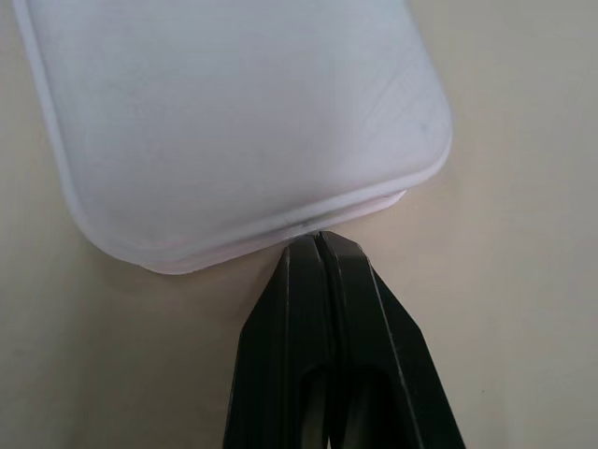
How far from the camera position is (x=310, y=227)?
9.0 cm

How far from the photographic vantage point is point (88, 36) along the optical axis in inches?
3.31

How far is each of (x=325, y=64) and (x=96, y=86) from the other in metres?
0.053

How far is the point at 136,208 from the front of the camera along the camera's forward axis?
0.076 meters

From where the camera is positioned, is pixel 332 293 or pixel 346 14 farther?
pixel 346 14

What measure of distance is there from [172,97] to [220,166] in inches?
0.79

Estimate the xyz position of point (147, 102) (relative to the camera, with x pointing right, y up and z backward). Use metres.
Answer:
(-0.033, 0.027, -0.082)

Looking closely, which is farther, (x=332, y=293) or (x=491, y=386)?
(x=491, y=386)

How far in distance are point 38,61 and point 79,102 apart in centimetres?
1.5

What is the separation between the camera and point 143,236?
7.6cm

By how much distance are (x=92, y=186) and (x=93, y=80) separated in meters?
0.025

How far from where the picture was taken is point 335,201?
0.083 meters

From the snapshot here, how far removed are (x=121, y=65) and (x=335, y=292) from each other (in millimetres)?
69

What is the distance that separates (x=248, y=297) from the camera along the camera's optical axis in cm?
9.0

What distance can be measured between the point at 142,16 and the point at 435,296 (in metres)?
0.102

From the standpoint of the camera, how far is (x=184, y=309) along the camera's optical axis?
88mm

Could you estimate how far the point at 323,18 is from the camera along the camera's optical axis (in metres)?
0.093

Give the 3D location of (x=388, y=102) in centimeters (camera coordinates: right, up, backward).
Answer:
(2.3, 3.0, -9.0)

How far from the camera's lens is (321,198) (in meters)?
0.082

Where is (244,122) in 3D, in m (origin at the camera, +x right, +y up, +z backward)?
(-0.011, 0.023, -0.084)

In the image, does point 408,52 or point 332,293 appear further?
point 408,52
